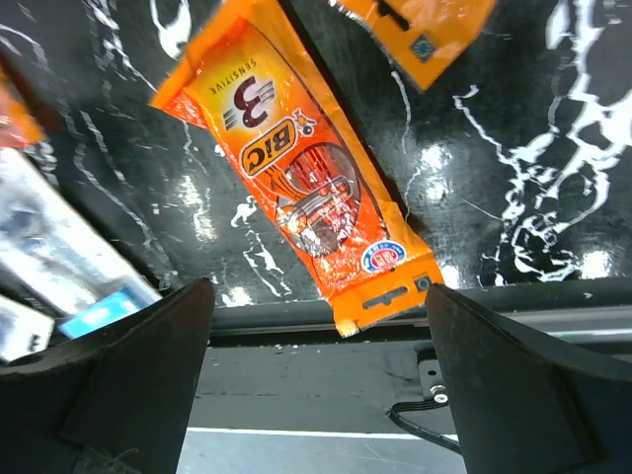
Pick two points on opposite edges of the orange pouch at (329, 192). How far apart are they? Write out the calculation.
Real size ≈ 17.7 cm
Endpoints: (199, 35), (421, 303)
Apparent size = sqrt((421 - 199)^2 + (303 - 35)^2) = 348 px
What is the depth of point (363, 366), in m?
0.30
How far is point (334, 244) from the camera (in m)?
0.21
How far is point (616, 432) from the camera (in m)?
0.06
